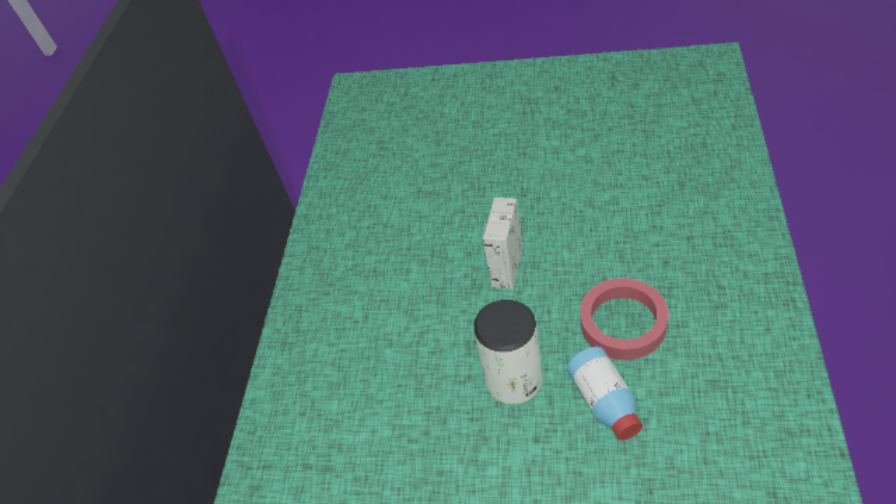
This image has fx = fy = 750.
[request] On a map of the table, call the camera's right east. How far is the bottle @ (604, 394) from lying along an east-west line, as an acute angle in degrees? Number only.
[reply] 68
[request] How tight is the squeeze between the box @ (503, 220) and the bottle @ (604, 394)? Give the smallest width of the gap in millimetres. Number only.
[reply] 147
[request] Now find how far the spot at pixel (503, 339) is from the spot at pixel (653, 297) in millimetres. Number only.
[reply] 226
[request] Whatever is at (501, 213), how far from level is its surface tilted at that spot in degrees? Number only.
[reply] 0
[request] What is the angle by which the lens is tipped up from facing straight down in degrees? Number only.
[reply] 40
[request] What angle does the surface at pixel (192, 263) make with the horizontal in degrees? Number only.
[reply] 90
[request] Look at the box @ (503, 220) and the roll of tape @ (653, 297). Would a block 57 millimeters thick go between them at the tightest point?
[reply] Yes
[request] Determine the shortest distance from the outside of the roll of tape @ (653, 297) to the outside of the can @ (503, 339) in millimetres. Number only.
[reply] 67
